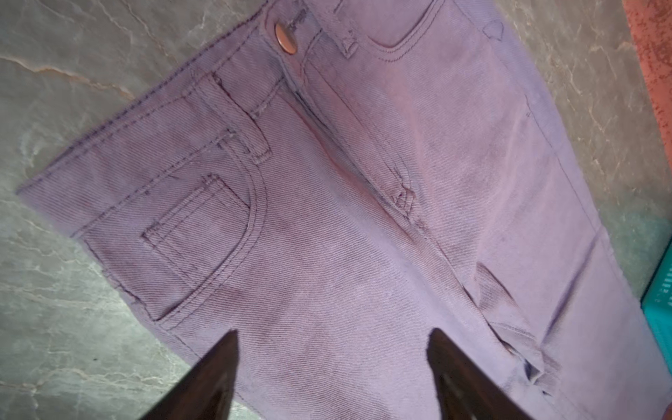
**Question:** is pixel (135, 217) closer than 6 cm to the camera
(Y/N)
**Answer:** N

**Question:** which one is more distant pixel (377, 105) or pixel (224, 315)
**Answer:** pixel (377, 105)

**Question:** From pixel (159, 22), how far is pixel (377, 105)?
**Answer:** 15.2 cm

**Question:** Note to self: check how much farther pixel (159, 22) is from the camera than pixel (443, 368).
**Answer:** 6.0 cm

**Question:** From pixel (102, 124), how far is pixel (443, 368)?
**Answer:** 20.5 cm

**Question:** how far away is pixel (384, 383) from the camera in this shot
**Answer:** 21.2 cm

